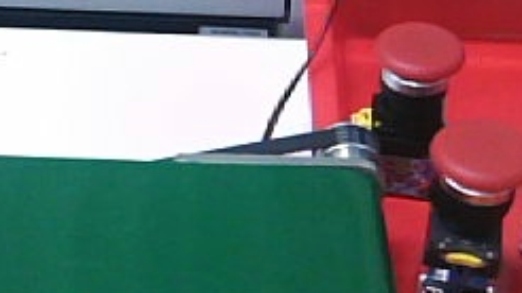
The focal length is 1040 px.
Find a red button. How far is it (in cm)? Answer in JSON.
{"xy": [416, 52], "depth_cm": 43.5}
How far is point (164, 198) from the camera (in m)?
0.378
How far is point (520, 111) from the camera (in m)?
0.525
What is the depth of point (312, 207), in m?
0.375
